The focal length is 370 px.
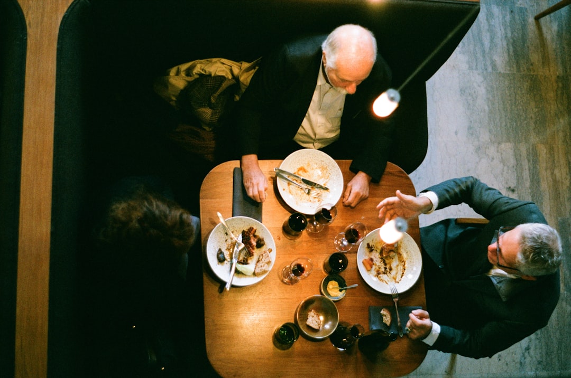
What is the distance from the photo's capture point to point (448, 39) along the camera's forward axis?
218 cm

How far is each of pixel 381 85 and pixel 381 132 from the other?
27 centimetres

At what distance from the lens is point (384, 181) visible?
2.04 metres

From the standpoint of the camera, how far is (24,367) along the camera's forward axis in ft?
4.81

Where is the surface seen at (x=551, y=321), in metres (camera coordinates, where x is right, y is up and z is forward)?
(2.11, -1.06, 2.93)

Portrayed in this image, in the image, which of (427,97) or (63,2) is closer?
(63,2)

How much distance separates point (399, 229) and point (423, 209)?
0.70 m

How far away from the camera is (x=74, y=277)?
1.71m

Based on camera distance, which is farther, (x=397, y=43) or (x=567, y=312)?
(x=567, y=312)

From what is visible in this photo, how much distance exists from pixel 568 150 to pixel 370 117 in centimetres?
223

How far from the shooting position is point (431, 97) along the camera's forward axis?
322cm

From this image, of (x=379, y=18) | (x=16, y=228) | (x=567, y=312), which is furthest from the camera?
(x=567, y=312)

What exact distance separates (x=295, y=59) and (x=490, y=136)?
84.6 inches

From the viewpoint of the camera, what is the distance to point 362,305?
72.0 inches

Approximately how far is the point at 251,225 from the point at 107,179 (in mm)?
993

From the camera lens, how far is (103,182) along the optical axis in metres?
2.19

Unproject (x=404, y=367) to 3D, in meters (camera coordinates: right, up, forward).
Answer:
(0.58, -0.87, 1.80)

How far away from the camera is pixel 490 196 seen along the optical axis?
6.80ft

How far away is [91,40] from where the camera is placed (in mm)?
1958

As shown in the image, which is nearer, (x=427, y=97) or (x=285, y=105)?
(x=285, y=105)

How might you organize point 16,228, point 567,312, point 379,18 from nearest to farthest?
1. point 16,228
2. point 379,18
3. point 567,312

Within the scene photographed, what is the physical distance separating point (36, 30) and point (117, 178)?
844 mm

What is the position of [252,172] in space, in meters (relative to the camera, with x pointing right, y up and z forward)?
(-0.17, 0.08, 1.86)
